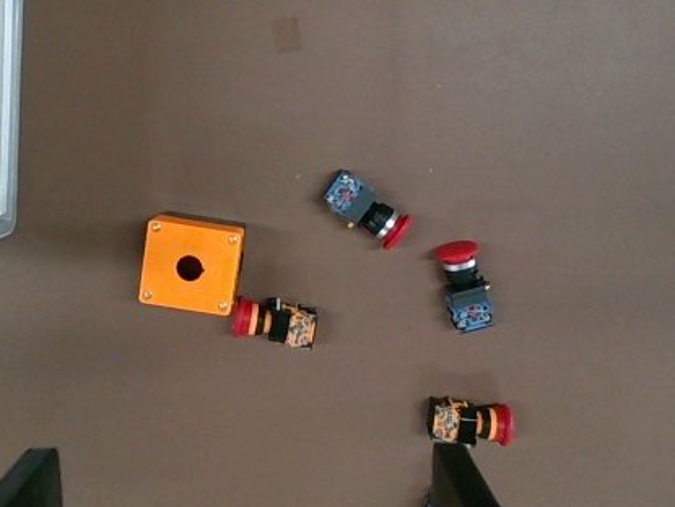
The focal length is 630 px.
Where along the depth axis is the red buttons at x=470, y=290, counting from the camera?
22.5 inches
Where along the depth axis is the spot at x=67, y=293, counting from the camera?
22.6 inches
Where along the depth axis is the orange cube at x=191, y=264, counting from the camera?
20.5 inches
